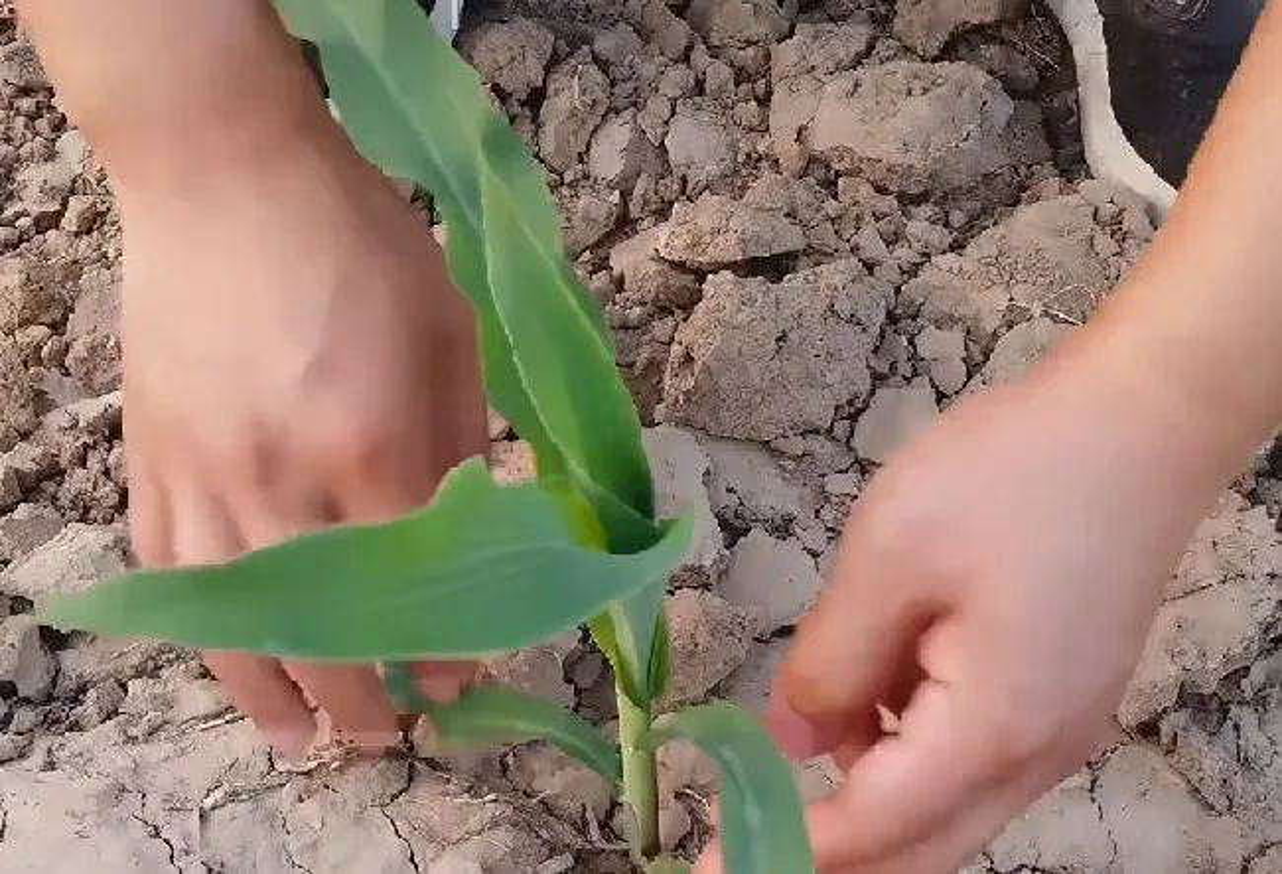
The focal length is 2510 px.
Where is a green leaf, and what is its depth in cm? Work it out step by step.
Pixel: (389, 584)
Opposite edges: (46, 620), (685, 549)
Apparent size = √((685 − 46)² + (620 − 549)²) = 643 px
Actual size ≈ 13.0 cm
Depth = focal length × actual size / apparent size = 2510 × 13.0 / 643 = 50.7 cm
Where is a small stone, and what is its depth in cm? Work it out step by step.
Pixel: (774, 352)
Opposite edges: (663, 405), (888, 294)
Apparent size = √((888 − 663)² + (405 − 294)²) = 251 px
Actual size ≈ 7.7 cm
Depth = focal length × actual size / apparent size = 2510 × 7.7 / 251 = 77.0 cm
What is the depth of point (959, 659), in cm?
59.1
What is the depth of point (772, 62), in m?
0.86
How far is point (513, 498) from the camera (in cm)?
51.6
